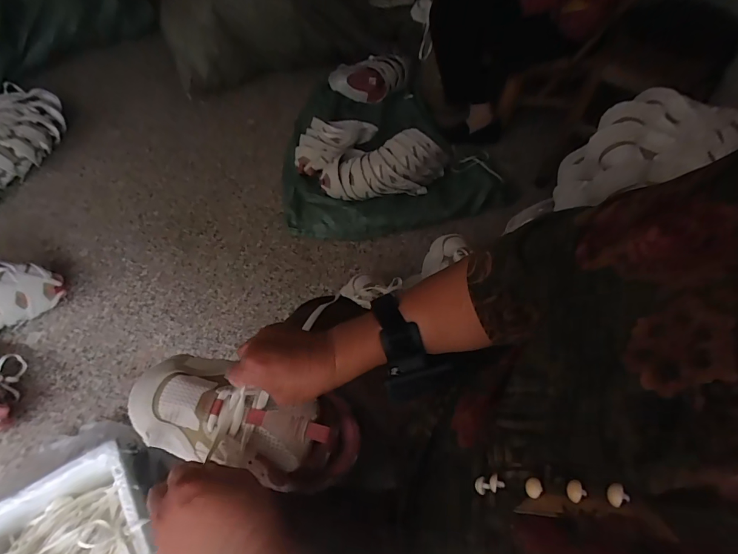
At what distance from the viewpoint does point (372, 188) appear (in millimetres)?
1127

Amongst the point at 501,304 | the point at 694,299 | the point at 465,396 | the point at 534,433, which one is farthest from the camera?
the point at 465,396

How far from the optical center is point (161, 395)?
39.0 cm

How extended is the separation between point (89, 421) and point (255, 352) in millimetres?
686

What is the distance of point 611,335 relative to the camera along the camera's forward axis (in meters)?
0.223

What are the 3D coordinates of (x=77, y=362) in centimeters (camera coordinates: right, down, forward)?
(-66.1, 19.4, 88.5)

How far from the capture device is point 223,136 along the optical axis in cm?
144.1

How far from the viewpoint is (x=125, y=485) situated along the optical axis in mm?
609

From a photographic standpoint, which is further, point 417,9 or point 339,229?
point 417,9

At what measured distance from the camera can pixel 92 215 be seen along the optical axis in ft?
3.845

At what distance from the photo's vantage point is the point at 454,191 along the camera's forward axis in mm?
1252

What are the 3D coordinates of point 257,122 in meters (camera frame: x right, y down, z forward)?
(-0.414, -0.578, 1.451)

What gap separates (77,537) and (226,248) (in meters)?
0.699

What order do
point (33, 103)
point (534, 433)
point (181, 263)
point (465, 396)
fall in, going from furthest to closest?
point (33, 103)
point (181, 263)
point (465, 396)
point (534, 433)

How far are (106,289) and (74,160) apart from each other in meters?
0.602

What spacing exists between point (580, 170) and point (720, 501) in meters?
0.577

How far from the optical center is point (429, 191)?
4.009ft

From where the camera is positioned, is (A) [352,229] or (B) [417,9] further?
(B) [417,9]

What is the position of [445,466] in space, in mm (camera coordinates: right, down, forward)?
(67, 165, 338)

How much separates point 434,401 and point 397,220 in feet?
2.719

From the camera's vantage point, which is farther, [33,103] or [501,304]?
[33,103]

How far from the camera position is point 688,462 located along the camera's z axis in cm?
17.4

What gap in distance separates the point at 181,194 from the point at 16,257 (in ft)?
1.517
